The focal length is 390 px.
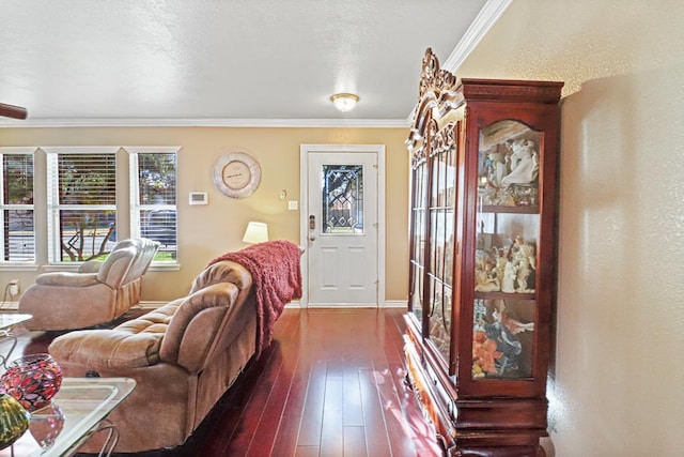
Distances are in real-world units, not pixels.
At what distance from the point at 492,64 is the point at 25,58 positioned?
3442 millimetres

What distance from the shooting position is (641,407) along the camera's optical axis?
3.74 feet

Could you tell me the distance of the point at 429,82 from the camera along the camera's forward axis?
78.6 inches

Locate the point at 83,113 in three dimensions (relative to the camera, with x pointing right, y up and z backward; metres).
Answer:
(-3.10, 1.37, -4.64)

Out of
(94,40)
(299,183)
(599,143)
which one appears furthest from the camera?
(299,183)

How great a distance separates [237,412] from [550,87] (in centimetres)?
242

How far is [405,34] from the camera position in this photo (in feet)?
8.45

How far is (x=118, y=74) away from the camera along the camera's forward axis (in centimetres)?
332

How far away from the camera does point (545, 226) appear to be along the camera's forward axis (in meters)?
1.54

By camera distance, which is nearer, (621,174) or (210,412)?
(621,174)

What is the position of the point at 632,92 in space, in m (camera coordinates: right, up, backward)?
(0.89, 0.42, -1.18)

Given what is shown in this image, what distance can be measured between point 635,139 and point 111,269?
4.40m

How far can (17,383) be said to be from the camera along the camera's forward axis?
4.16 feet

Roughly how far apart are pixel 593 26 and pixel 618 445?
142cm

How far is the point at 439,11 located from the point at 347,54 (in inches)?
31.0

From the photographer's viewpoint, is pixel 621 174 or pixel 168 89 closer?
pixel 621 174

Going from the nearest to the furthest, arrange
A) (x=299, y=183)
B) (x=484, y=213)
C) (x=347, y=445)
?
(x=484, y=213)
(x=347, y=445)
(x=299, y=183)

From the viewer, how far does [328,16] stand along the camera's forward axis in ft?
7.69

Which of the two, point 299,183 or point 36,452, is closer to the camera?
point 36,452

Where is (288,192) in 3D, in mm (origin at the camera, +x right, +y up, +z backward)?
(-693, 466, -4957)

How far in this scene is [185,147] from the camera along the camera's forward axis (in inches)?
194

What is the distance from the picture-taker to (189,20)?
2412mm

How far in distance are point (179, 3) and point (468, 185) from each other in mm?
1950
